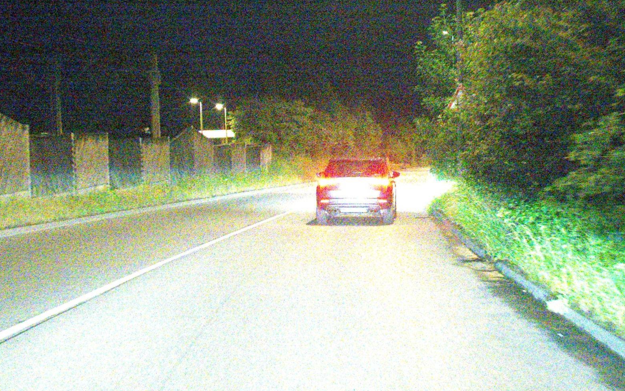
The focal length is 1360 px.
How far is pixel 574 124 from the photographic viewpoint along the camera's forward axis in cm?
1575

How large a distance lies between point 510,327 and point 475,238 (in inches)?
463

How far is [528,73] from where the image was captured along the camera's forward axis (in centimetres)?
1661

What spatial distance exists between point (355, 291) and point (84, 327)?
443 cm

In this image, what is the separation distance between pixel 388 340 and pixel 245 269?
282 inches

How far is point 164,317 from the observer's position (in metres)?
12.9

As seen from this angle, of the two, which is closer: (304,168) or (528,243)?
(528,243)

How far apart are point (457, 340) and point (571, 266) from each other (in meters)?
3.01

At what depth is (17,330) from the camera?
11.8 metres

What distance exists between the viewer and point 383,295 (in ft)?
50.2

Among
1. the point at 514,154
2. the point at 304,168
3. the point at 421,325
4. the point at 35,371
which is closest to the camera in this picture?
the point at 35,371

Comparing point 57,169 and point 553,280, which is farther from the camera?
point 57,169

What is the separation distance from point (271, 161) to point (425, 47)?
22.2 meters

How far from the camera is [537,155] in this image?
1941 centimetres

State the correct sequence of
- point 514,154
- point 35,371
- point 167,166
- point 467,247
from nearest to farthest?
point 35,371
point 514,154
point 467,247
point 167,166

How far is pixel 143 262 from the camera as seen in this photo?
20.0 m

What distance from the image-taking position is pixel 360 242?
2500 centimetres

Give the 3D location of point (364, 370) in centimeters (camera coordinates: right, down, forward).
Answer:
(37, 126, 991)

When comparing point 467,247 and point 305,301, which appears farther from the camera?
point 467,247

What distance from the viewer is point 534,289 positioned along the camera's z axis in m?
15.6

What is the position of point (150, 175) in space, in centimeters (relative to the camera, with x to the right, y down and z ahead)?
(-517, -64, 4342)

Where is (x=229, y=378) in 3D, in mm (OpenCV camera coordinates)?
(-571, 1243, 9346)

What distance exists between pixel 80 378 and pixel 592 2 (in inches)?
299
